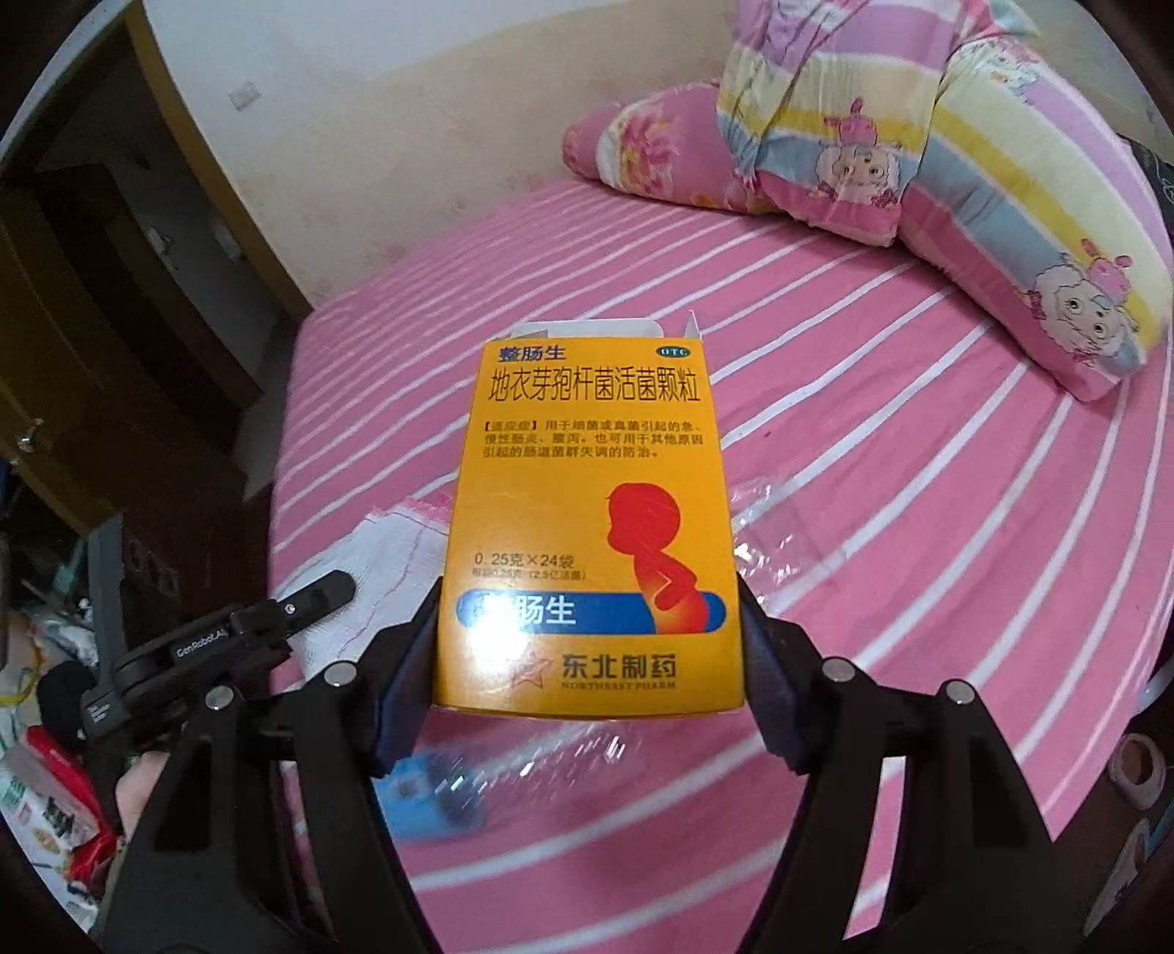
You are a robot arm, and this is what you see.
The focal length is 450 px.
Pushing the orange medicine box at pixel [587, 529] to the blue label moves it, in depth from the camera, farther
In image terms, the vertical direction the blue label must move to reach the orange medicine box at pixel [587, 529] is up.
